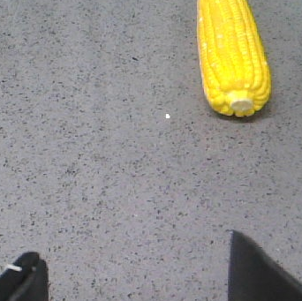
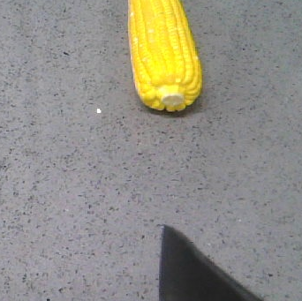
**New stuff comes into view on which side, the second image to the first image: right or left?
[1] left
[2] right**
1

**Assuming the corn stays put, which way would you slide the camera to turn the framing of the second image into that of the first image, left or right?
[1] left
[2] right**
1

